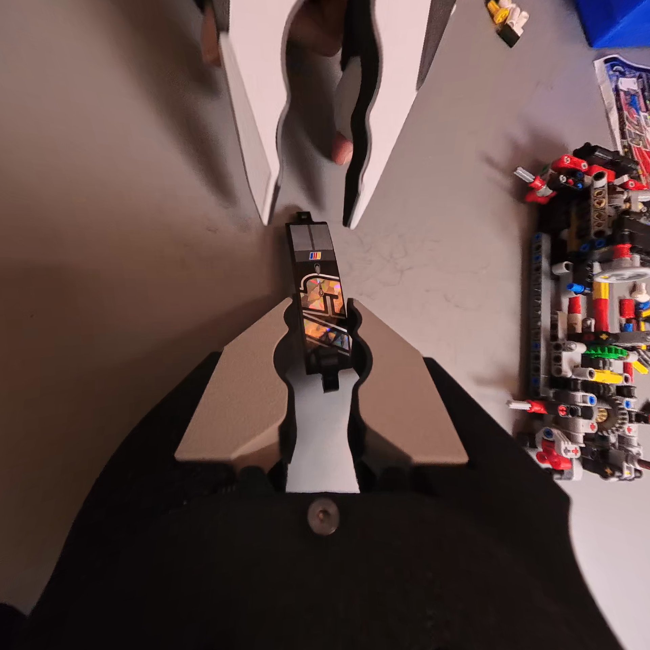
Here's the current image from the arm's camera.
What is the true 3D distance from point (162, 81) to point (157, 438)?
Best guess: 19 cm.

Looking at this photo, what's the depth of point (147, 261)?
Roughly 14 cm.

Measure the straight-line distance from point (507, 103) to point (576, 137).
About 7 cm apart.

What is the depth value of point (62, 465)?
Approximately 12 cm.

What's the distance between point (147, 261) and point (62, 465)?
The distance is about 10 cm.

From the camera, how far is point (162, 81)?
It's roughly 15 cm from the lens.

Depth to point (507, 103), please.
The camera is 22 cm from point (507, 103).

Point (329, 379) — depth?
I'd say 13 cm.

